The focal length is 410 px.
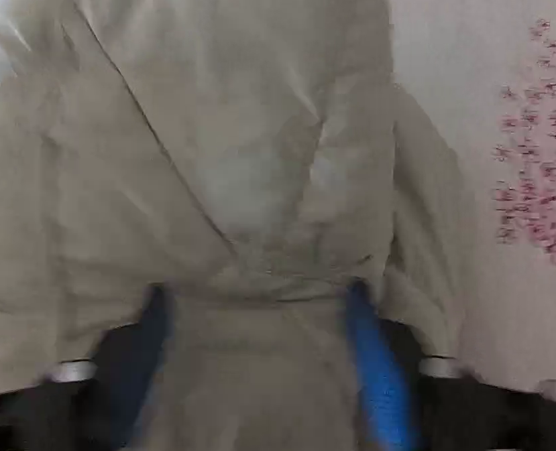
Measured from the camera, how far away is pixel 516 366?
144 mm

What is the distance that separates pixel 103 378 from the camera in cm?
7.5

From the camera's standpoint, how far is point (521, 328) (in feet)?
0.489

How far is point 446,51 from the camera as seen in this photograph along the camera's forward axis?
0.712 feet

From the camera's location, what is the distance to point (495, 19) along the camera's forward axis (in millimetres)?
211

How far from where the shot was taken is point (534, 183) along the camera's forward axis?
169 millimetres

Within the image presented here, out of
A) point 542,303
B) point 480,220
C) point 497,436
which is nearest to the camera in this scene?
point 497,436

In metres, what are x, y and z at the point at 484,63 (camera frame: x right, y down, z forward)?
(0.120, -0.089, 0.203)

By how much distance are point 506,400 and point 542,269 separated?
4.46 inches

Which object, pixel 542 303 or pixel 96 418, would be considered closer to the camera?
pixel 96 418

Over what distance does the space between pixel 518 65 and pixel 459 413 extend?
20.7 centimetres

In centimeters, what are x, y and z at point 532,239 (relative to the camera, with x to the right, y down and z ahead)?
(11.4, 0.9, 16.1)

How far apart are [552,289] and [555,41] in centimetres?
14.9

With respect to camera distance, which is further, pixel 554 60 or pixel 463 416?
pixel 554 60

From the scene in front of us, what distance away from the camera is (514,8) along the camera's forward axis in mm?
208

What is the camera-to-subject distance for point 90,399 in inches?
2.73

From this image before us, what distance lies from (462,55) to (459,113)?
0.144ft

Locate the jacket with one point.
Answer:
(194, 126)
